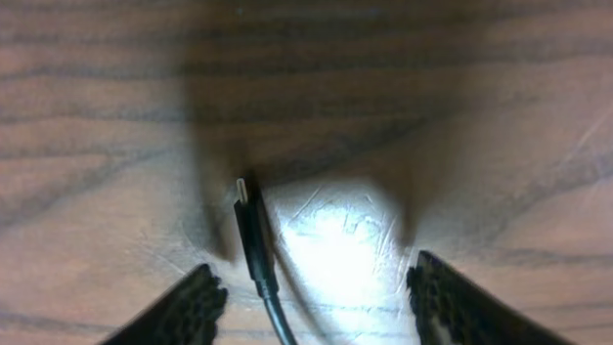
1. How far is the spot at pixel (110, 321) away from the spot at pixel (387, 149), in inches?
approx. 4.6 inches
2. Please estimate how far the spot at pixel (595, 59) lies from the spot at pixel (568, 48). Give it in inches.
approx. 0.3 inches
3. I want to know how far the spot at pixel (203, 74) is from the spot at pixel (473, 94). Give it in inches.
approx. 2.8 inches
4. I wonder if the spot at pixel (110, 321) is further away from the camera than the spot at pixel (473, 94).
yes
